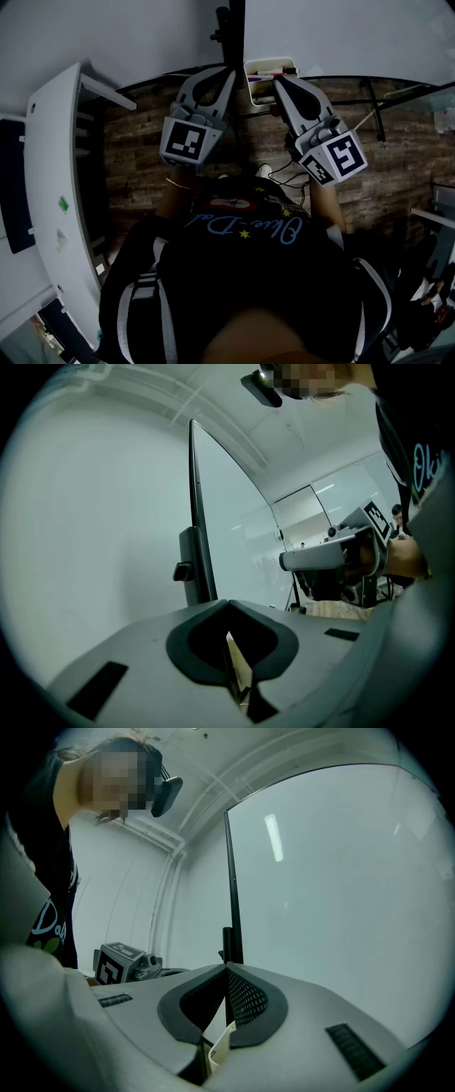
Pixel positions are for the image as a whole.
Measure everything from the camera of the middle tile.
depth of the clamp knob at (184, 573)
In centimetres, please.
roughly 11.6 centimetres
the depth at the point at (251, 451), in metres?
roughly 1.735 metres
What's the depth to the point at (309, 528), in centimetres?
roughly 253.3 centimetres
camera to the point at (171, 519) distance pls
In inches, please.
roughly 24.6 inches
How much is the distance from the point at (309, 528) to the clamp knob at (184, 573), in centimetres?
roughly 337.7 centimetres
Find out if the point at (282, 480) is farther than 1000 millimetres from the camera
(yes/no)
yes
